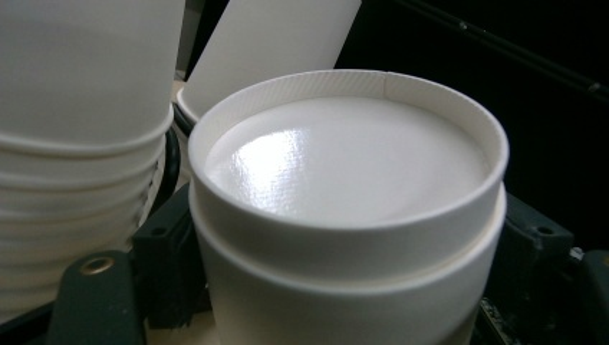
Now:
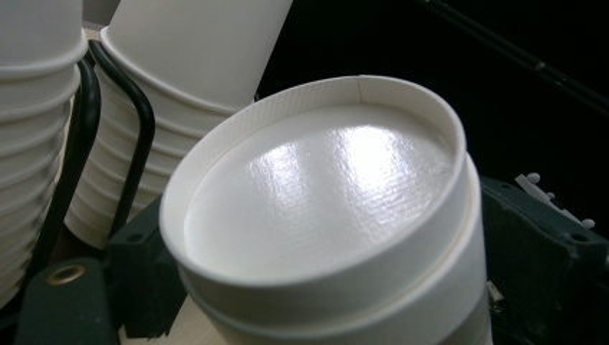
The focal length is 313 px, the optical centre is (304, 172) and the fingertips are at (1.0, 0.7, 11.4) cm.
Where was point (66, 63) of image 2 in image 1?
[159, 135]
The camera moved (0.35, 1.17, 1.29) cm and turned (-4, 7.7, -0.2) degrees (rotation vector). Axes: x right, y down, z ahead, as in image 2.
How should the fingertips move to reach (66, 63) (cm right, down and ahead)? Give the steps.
Match in image 1: (159, 135)
Lens distortion: small
Without the rotation = (159, 135) rotated by (4, -7.7, 0.2) degrees = (102, 108)
Disparity in y = 108 - 63 = 45 px
Pixels from centre = 108 - 172 = -64 px
Depth = (focal length * move down - pixels from centre * move ahead) / disparity = (313 * 1.17 - (-64) * 1.29) / 45 = (366.21 - (-82.56)) / 45 = 448.77 / 45 = 10.0 cm
Right of the camera = (x - centre x) * depth / focal length = (66 - 304) * 10.0 / 313 = -7.6 cm
Down from the camera = (y - centre y) * depth / focal length = (63 - 172) * 10.0 / 313 = -3.5 cm
Offset = (right, down, depth) - fingertips = (-7.6, -3.5, 10.0) - (1.0, 0.7, 11.4) = (-8.6, -4.2, -1.4) cm
Would the fingertips close on that exact spot? no
